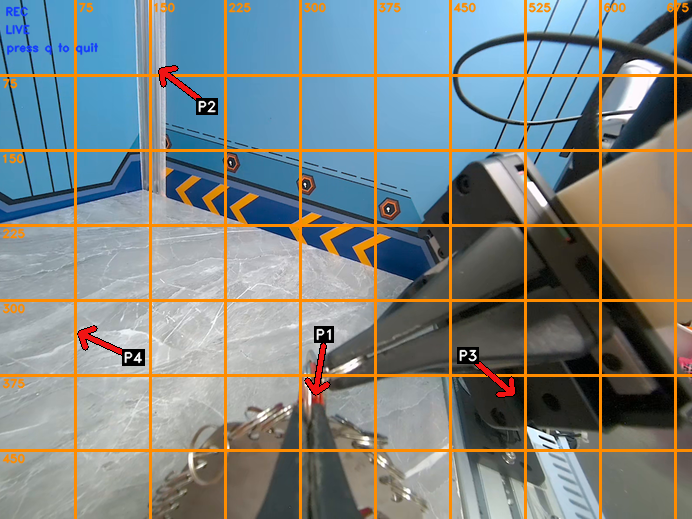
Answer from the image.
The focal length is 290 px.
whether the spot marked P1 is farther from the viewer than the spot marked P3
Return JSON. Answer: {"answer": false}
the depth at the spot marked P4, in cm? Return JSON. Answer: {"answer_cm": 28.4}
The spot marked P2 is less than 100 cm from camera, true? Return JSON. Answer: {"answer": true}
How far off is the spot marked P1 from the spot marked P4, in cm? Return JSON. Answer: {"answer_cm": 33.6}
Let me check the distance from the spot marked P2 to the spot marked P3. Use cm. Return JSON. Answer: {"answer_cm": 83.2}
